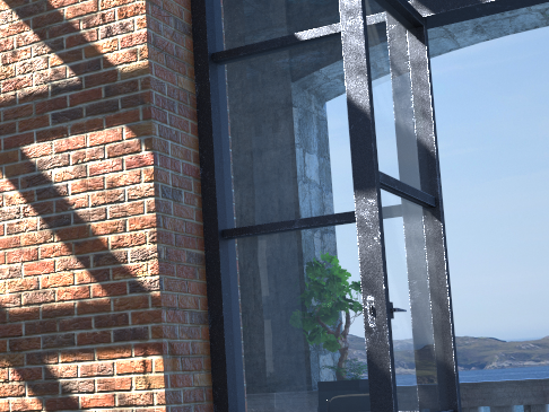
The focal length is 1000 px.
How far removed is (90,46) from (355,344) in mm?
1723

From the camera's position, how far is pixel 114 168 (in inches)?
167

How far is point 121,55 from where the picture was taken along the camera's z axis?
4297 millimetres

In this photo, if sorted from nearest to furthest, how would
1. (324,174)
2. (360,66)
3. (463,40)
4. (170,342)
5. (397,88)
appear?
(360,66)
(397,88)
(170,342)
(324,174)
(463,40)

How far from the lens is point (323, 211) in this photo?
14.2ft

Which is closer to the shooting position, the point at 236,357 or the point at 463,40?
the point at 236,357

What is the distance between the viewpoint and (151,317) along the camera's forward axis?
13.3ft

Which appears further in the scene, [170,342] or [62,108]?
[62,108]

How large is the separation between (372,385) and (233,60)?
1.92 metres

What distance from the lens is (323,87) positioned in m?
4.40

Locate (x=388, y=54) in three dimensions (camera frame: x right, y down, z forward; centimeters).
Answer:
(42, -56, 378)

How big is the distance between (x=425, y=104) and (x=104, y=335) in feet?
5.34

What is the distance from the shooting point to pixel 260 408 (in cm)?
433

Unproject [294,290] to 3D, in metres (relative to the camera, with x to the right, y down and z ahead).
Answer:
(0.08, 0.37, 4.33)

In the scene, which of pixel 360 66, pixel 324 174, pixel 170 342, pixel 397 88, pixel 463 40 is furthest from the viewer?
pixel 463 40

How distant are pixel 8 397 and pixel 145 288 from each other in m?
0.85

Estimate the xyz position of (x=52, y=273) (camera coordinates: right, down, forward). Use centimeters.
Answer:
(-97, 30, 431)

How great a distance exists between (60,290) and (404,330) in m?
1.57

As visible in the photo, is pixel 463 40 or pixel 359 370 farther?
pixel 463 40

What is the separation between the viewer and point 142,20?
14.0ft

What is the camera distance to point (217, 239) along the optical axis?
4431 millimetres

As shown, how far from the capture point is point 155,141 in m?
4.19

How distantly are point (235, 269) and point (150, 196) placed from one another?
0.57 meters
